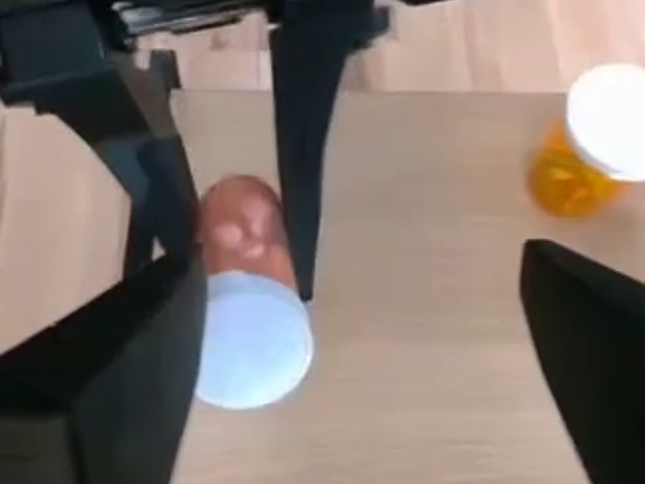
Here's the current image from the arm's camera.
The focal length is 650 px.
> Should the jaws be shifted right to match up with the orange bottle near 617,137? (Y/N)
Y
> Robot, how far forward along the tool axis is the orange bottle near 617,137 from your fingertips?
131mm
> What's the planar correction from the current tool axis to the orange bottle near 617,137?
102mm to the right, then 22mm down
